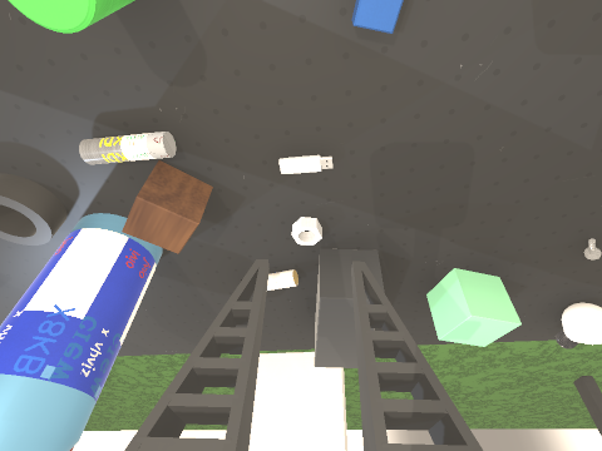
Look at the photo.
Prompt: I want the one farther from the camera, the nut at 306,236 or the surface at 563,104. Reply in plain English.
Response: Farther: the nut at 306,236

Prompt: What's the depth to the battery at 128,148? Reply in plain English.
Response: Its depth is about 17.6 cm.

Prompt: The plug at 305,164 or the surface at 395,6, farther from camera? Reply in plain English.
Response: the plug at 305,164

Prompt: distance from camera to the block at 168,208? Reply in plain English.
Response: Roughly 17.9 cm.

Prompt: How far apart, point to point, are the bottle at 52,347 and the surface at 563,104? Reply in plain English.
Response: Around 29.6 cm, point to point.

